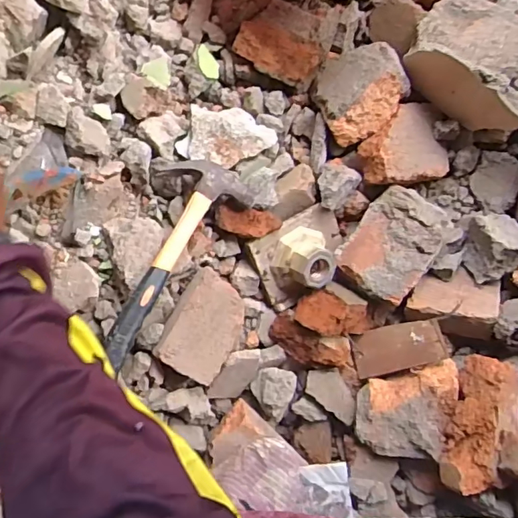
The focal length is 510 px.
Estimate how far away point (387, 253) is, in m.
0.647
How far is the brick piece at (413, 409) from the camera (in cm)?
65.2
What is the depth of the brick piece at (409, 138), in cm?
68.7
